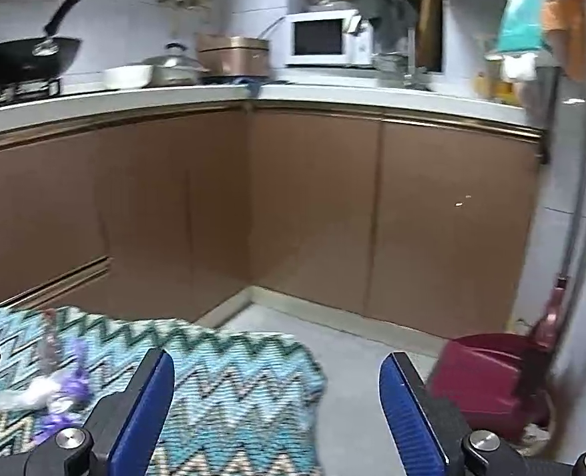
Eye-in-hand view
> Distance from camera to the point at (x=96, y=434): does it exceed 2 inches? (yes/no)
Yes.
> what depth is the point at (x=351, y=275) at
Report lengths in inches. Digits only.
51.0
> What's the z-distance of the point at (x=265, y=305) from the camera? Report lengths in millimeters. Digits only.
1506
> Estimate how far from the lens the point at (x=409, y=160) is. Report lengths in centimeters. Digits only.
109.4
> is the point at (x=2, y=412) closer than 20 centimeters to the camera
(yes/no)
No.
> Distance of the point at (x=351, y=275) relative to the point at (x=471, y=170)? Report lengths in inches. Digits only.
19.8
